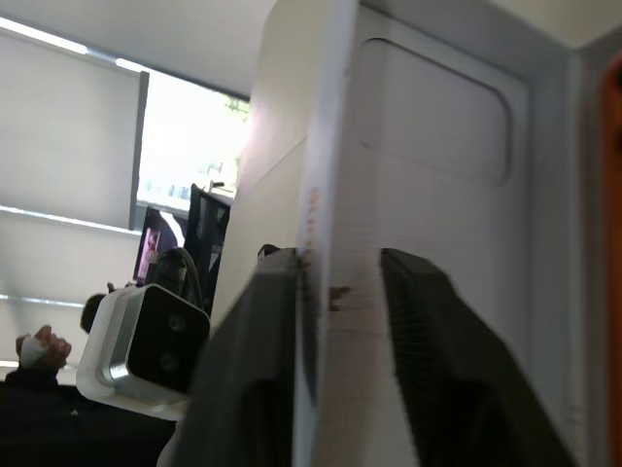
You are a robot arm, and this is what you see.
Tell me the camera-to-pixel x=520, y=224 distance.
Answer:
13.3 centimetres
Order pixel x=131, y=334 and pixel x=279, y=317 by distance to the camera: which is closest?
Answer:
Pixel x=279, y=317
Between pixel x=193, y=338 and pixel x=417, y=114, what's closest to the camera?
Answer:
Pixel x=417, y=114
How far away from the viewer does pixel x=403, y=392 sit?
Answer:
8.2 centimetres
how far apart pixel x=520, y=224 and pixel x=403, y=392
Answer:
8.4 centimetres
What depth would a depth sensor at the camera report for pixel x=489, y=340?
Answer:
6.6 centimetres
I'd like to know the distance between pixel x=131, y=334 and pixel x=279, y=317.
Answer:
11.4 centimetres
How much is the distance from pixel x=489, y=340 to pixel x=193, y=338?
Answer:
14.6 centimetres
